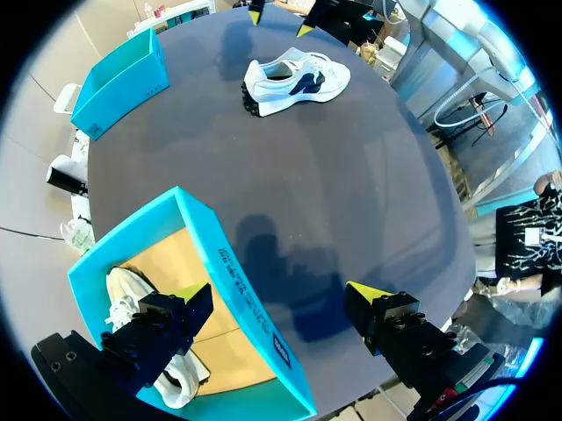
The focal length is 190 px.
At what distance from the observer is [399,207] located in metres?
0.35

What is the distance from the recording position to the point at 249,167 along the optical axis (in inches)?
13.47

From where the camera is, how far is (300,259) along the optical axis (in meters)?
0.32

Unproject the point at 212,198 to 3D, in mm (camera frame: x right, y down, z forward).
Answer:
(-123, -29, 327)

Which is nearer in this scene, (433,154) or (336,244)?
(336,244)

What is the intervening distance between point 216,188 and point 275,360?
0.30 m

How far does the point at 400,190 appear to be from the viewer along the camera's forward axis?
362 mm

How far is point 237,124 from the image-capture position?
356mm

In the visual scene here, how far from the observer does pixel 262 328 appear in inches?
8.51

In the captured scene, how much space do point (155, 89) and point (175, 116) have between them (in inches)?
5.83

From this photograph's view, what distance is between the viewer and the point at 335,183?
1.148 ft

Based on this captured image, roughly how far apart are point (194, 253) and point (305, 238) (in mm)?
201

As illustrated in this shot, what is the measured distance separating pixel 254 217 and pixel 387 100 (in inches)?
20.39

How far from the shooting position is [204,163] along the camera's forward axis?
0.34 metres

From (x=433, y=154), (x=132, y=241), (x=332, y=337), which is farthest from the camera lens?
(x=433, y=154)

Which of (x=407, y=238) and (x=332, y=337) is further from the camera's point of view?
(x=407, y=238)

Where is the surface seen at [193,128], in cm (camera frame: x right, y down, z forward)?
(-19.0, -19.1, 34.8)

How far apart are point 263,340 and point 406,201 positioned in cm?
40.2

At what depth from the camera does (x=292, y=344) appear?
29.3 centimetres

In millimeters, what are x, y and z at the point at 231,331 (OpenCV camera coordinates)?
(-89, 215, 286)

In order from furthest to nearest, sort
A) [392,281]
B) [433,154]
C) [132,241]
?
[433,154] > [392,281] > [132,241]

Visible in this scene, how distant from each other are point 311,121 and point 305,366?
525 millimetres
